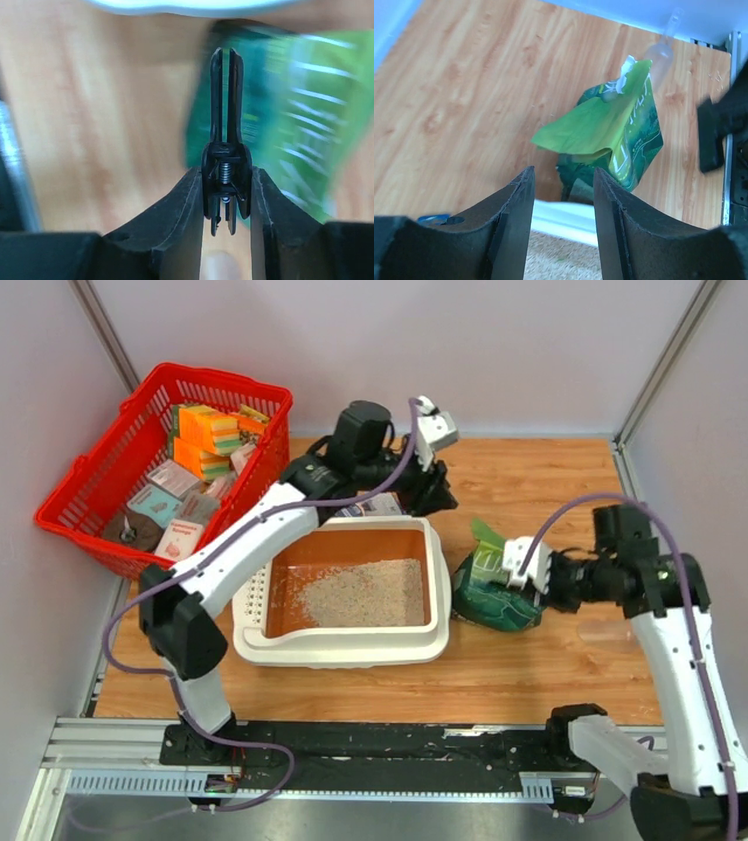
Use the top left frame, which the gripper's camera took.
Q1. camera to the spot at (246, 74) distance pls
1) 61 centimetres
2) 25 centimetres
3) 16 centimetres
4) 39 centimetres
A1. 2

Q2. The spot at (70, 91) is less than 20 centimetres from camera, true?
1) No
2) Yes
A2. 1

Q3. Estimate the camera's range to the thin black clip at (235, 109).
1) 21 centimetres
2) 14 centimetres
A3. 2

